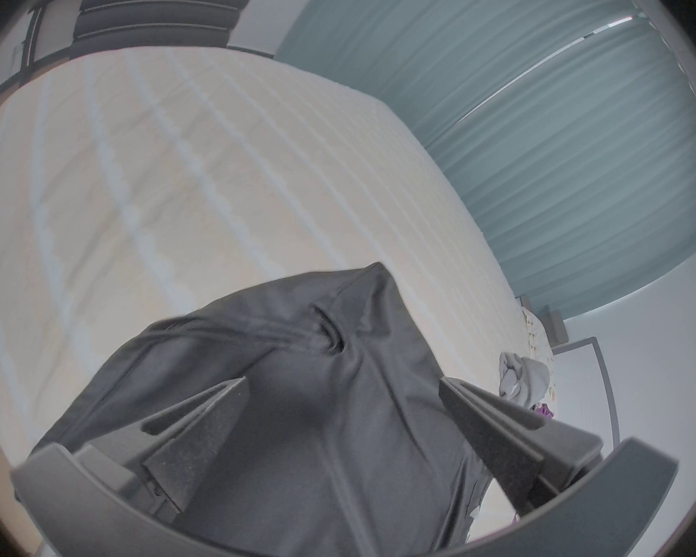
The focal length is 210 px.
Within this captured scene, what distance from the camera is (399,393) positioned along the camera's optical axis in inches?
8.31

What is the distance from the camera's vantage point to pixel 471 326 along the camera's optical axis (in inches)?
16.34

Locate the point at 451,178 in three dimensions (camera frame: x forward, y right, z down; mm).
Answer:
(1236, 697, -675)

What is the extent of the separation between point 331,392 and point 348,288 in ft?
0.35

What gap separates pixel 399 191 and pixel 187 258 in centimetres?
42.3

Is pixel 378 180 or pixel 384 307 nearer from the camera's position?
pixel 384 307

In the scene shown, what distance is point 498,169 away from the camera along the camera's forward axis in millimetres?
1048

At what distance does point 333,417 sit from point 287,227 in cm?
18.8

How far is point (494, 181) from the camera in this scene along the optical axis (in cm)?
110.1

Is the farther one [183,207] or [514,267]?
[514,267]

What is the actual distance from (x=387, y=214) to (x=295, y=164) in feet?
0.58

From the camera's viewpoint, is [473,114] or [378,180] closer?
[378,180]

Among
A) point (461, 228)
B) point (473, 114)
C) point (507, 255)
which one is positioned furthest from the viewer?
point (507, 255)

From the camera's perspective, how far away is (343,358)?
0.19 m

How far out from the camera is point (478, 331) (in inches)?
17.07

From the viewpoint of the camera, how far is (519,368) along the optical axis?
445 mm

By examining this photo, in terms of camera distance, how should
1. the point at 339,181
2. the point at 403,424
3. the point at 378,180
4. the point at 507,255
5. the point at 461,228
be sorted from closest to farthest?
1. the point at 403,424
2. the point at 339,181
3. the point at 378,180
4. the point at 461,228
5. the point at 507,255

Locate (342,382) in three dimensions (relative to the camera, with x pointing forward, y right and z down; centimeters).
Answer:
(17.7, -0.5, 9.5)

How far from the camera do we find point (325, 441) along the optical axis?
5.68 inches

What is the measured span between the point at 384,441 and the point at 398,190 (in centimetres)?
44.7

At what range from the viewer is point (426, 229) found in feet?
1.46

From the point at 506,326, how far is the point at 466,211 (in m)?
0.59

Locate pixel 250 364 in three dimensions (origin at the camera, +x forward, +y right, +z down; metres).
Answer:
(0.136, -0.071, 0.062)
